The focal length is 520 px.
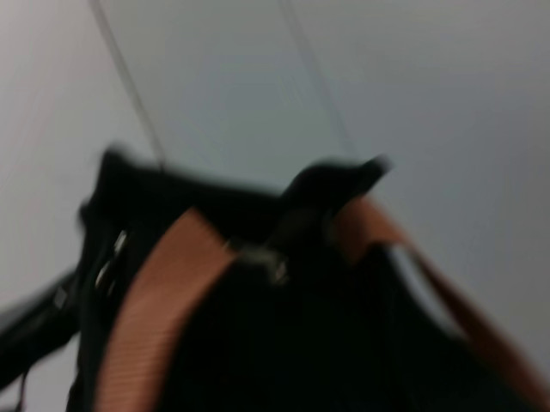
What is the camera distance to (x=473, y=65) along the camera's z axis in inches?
18.32

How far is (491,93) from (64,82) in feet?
2.072

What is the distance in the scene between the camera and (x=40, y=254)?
74.3 cm

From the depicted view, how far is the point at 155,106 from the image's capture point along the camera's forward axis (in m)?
0.811

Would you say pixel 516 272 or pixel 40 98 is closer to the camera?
pixel 516 272

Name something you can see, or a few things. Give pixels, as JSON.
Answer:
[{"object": "zipper", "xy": [278, 269]}]

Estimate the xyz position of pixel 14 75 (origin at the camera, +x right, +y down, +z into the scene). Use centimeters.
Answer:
(-39.2, -19.3, 77.3)

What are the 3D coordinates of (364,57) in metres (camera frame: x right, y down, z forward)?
(0.086, -0.154, 0.535)

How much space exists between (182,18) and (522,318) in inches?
21.74

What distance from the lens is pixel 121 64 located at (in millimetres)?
848

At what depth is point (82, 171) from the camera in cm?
79.8

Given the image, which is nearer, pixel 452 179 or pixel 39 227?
pixel 452 179

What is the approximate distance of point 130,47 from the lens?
814 mm

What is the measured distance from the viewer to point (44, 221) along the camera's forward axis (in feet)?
2.474

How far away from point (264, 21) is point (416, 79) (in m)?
0.207

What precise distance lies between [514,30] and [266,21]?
281 millimetres

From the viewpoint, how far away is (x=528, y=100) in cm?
44.2
